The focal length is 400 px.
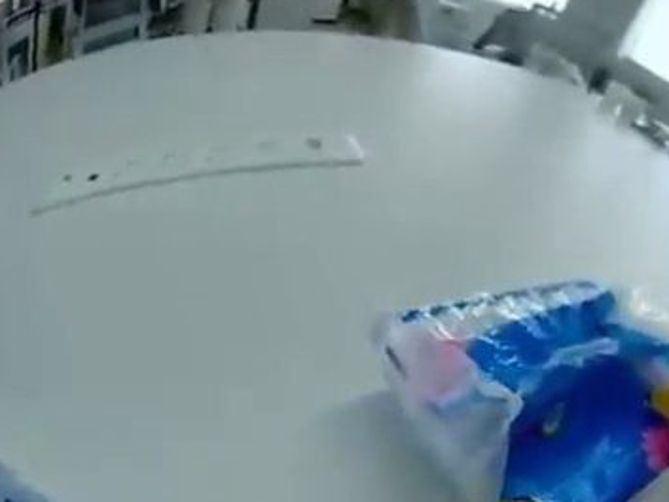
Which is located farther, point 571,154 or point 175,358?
point 571,154

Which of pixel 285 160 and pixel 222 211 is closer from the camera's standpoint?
pixel 222 211

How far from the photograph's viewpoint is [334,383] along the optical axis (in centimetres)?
18.1

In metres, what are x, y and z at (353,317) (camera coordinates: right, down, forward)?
(0.010, 0.035, 0.213)

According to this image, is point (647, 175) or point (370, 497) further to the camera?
point (647, 175)

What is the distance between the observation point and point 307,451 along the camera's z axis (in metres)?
0.15

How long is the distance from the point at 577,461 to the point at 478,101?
0.57 m

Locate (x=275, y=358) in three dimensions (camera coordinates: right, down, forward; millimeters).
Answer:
(-30, 50, 189)

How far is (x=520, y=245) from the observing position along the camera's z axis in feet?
0.93

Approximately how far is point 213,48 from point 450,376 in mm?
706

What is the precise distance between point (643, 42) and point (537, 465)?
2773 mm

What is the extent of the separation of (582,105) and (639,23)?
1.91 m

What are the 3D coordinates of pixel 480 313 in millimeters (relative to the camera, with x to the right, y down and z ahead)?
(56, 24, 147)

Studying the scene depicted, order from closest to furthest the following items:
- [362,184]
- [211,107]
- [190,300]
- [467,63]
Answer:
[190,300], [362,184], [211,107], [467,63]

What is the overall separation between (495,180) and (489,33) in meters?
2.49

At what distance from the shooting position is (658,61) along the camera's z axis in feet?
5.48

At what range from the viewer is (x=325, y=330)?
0.20 metres

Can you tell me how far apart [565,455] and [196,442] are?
0.493 ft

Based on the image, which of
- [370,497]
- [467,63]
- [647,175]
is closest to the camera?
[370,497]

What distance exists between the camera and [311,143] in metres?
0.36

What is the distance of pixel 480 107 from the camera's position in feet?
1.79

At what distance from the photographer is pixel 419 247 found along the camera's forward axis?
265 millimetres

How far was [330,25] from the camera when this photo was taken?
4104 mm
